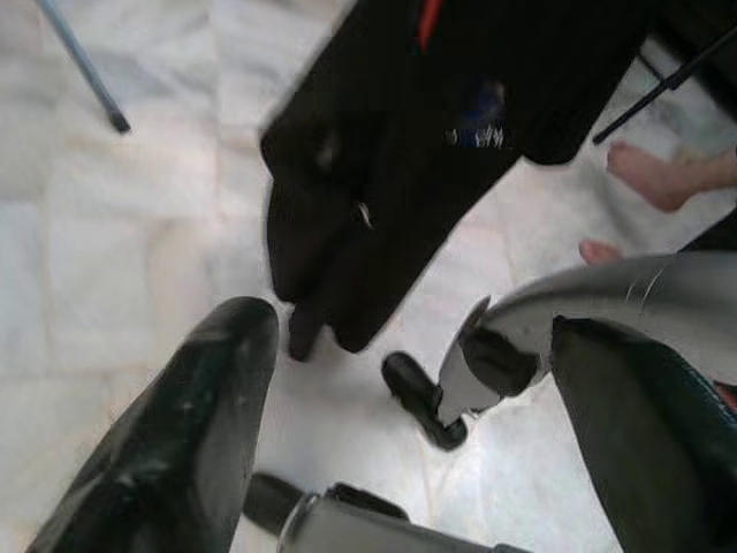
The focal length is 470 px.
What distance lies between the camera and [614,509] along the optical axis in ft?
0.26

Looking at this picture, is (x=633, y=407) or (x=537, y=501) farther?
(x=537, y=501)

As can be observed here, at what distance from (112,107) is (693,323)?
35.65 inches

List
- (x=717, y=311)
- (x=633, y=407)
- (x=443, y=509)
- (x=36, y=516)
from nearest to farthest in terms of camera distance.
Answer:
(x=633, y=407) < (x=717, y=311) < (x=36, y=516) < (x=443, y=509)

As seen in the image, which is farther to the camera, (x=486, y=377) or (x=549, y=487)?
(x=549, y=487)

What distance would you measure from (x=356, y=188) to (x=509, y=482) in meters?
0.68

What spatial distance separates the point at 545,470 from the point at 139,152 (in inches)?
36.83

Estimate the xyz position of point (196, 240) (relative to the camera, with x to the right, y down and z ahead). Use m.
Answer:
(-0.304, -0.067, 0.810)

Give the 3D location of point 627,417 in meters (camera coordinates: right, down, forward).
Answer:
(0.041, 0.022, 0.075)

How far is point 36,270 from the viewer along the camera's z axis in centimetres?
71.9

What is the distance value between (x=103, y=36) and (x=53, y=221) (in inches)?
15.67

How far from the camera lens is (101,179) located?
0.80 meters

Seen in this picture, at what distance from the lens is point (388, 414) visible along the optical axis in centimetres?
80.9

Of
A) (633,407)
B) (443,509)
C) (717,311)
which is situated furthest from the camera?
(443,509)

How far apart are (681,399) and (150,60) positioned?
1.05 metres

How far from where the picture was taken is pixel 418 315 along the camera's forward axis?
908 mm

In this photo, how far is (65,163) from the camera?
0.80 m

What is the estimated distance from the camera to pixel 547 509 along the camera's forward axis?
816 millimetres

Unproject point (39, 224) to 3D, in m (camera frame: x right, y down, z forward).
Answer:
(-0.537, -0.089, 0.750)

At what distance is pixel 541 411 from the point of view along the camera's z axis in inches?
35.03

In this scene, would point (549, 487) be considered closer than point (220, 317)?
No

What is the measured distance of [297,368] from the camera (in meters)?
0.79

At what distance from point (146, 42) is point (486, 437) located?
1.00 m
